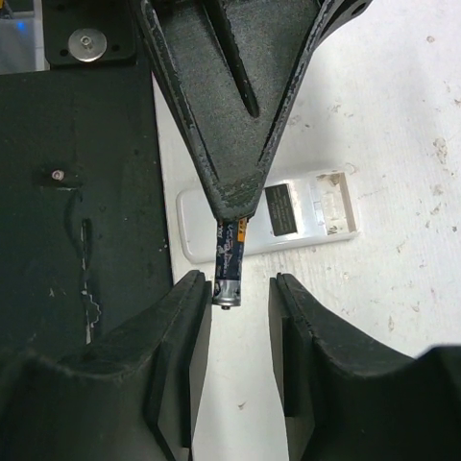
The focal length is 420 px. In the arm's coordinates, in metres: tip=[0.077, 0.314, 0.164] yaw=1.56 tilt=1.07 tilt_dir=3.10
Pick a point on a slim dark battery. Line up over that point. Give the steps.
Slim dark battery: pixel (229, 230)
Going straight down, the gripper lands at: (239, 280)
Offset right in the picture ≈ -0.004 m
Offset up in the picture ≈ 0.015 m
Picture right, in the arm's axes = (cos(yaw), sin(yaw)) = (cos(1.56), sin(1.56)) = (0.011, 1.000)
Picture up, in the arm's axes = (-sin(yaw), cos(yaw)) = (-1.000, 0.011)
Move = offset right × picture right + offset up × picture up = -0.004 × (0.011, 1.000) + 0.015 × (-1.000, 0.011) = (-0.015, -0.004) m
Goal = tip + move = (0.077, 0.314) + (-0.015, -0.004) = (0.062, 0.310) m
Distance to move = √((-0.015)² + (-0.004)²) = 0.016 m
Lined up before moving (within 0.02 m)? 0.016 < 0.02, so yes
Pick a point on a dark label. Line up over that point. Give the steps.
Dark label: pixel (277, 192)
Going straight down, the gripper lands at: (239, 280)
Offset right in the picture ≈ 0.033 m
Offset up in the picture ≈ 0.075 m
Picture right, in the arm's axes = (cos(yaw), sin(yaw)) = (cos(1.56), sin(1.56)) = (0.011, 1.000)
Picture up, in the arm's axes = (-sin(yaw), cos(yaw)) = (-1.000, 0.011)
Move = offset right × picture right + offset up × picture up = 0.033 × (0.011, 1.000) + 0.075 × (-1.000, 0.011) = (-0.075, 0.034) m
Goal = tip + move = (0.077, 0.314) + (-0.075, 0.034) = (0.002, 0.348) m
Distance to move = √((-0.075)² + 0.034²) = 0.082 m
Lined up before moving (within 0.02 m)? 0.082 ≥ 0.02, so no
